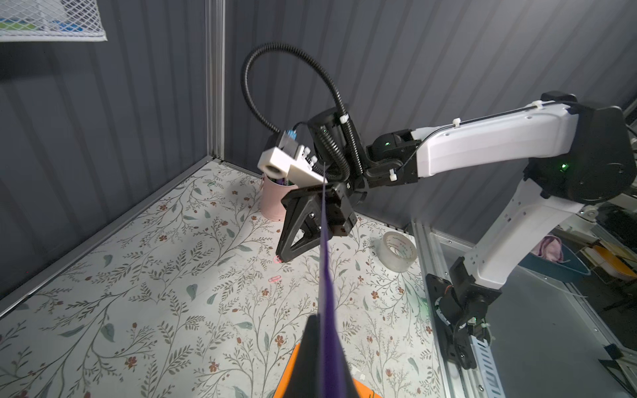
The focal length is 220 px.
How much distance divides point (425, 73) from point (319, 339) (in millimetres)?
641

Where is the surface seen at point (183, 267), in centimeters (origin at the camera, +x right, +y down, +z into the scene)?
(-27.0, 12.9, 45.0)

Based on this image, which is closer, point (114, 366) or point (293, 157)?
point (293, 157)

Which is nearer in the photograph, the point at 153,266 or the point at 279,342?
the point at 279,342

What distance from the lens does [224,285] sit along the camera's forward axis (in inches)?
17.52

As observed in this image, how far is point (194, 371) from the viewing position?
336 millimetres

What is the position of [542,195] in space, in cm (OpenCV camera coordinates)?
(33.1, -0.5, 32.9)

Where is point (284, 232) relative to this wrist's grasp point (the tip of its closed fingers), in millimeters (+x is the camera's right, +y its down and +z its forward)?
(-43, -10, 185)

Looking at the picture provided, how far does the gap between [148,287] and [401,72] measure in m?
0.70

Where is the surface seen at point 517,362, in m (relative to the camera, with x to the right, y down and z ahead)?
(0.436, 0.337, 0.488)

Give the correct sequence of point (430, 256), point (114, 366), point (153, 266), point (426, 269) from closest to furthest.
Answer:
point (114, 366) < point (153, 266) < point (426, 269) < point (430, 256)

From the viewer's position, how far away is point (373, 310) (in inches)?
19.33

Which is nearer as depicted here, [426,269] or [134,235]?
[134,235]

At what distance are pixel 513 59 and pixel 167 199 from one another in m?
0.88

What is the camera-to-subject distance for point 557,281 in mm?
742

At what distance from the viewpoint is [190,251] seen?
0.48 meters

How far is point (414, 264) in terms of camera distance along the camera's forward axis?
630 mm

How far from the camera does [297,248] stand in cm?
27.9

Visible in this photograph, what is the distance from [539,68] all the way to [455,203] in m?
0.36

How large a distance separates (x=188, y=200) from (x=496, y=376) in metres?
0.79

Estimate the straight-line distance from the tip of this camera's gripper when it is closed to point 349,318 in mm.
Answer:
418

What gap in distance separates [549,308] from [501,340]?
270 millimetres

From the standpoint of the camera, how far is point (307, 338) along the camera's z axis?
0.08m

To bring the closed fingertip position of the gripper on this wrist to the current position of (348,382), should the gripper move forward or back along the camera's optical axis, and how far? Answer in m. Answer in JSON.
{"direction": "back", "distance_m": 0.034}

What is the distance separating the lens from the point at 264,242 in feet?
1.80

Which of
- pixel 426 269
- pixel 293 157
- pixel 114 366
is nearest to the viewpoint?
pixel 293 157

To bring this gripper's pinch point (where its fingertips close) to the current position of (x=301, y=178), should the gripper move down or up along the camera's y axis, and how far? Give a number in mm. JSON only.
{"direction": "up", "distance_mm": 75}
